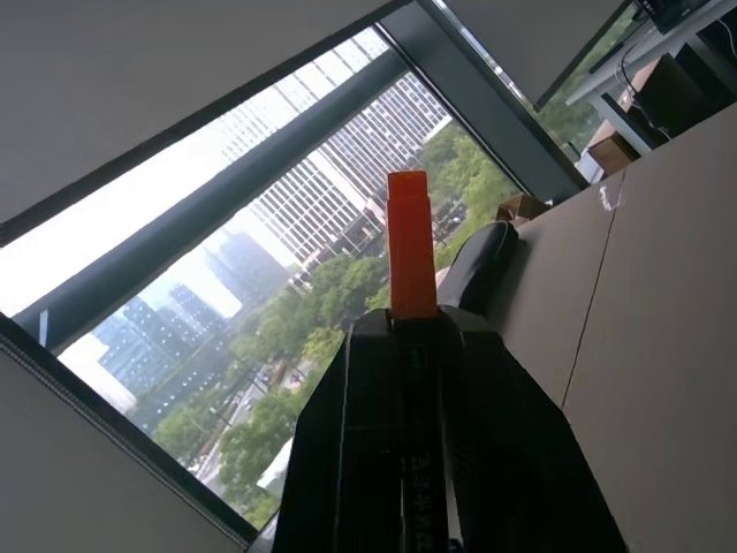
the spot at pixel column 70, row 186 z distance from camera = 914 mm
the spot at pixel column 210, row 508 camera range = 1108 mm
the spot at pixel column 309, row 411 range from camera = 71 mm
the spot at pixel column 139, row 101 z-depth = 961 mm
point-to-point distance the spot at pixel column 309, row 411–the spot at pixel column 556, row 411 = 38 mm
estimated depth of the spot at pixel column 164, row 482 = 1049 mm
